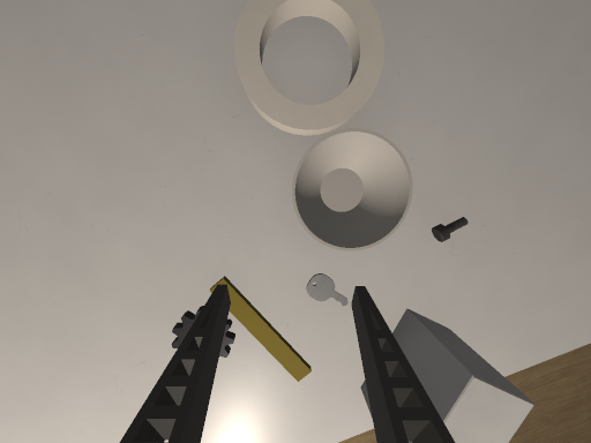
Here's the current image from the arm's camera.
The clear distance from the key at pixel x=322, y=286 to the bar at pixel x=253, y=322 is 4.7 cm.
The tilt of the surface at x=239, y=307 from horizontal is 1 degree.
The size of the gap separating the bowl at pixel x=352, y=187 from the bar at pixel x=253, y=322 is 9.3 cm.
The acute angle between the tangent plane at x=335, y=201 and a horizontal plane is 0 degrees.
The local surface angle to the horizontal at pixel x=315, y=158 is 59 degrees.
